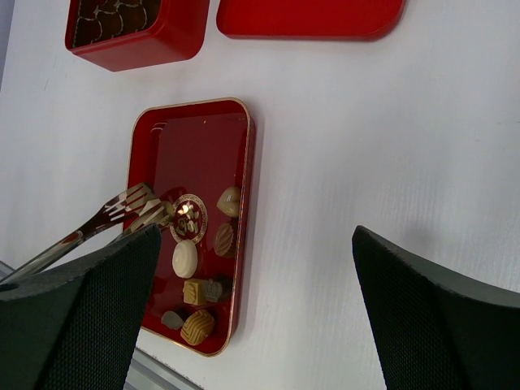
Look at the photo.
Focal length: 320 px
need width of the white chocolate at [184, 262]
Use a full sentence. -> To fit around the white chocolate at [184, 262], the fingers should spread 2.6 cm.
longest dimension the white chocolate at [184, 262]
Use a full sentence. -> The estimated length of the white chocolate at [184, 262] is 3.8 cm.
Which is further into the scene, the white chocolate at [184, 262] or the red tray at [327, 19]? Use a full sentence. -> Of the white chocolate at [184, 262] and the red tray at [327, 19], the more remote from the camera is the white chocolate.
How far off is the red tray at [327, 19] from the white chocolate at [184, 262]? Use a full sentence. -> Measured point to point, the white chocolate at [184, 262] and the red tray at [327, 19] are 25.7 cm apart.
